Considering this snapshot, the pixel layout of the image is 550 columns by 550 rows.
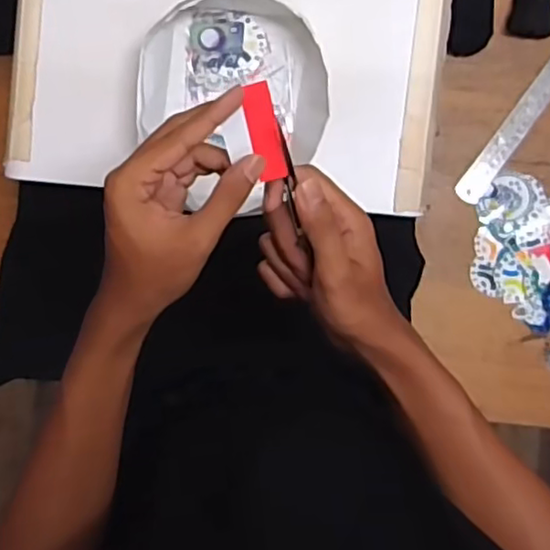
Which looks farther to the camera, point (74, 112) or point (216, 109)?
point (74, 112)

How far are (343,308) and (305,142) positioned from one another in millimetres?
199

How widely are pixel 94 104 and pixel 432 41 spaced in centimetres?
31.5

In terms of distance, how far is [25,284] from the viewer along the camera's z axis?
2.308 ft

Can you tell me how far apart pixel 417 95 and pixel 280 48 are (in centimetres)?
13.3

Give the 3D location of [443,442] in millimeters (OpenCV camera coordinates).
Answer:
(111, 112, 453)

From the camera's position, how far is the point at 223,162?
0.404 meters

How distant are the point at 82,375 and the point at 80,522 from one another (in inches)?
3.69

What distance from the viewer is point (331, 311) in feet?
1.373

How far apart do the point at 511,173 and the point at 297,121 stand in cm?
32.0

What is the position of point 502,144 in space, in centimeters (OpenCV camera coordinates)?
(25.8, -15.4, 76.3)

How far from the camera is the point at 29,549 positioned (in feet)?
1.292

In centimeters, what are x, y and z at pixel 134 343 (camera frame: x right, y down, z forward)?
(-9.3, 4.4, 40.3)

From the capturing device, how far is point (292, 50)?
564 millimetres

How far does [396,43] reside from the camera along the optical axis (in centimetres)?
57.7

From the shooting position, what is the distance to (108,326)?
1.272ft

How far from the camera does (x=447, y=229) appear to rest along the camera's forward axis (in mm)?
762

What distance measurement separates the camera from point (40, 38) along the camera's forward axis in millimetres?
558

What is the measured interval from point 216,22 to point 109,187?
10.11 inches
